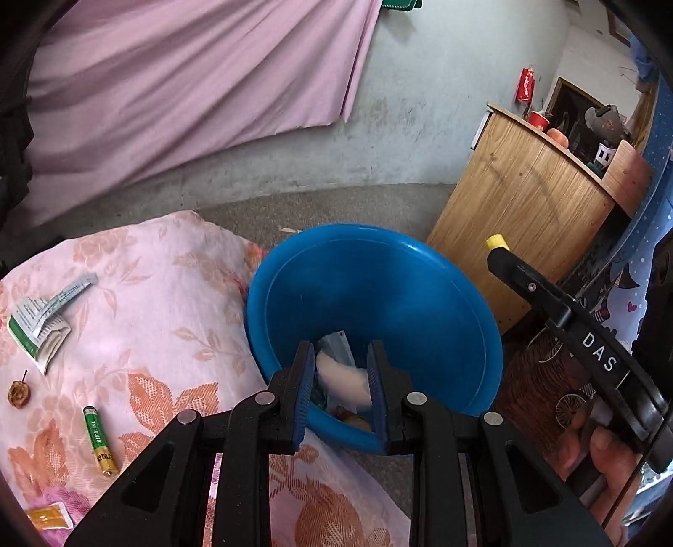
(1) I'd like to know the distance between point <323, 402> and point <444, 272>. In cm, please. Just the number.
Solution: 26.8
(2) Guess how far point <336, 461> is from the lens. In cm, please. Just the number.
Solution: 15.3
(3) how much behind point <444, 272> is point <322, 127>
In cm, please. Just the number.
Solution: 71.3
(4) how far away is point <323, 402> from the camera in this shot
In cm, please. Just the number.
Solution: 38.2
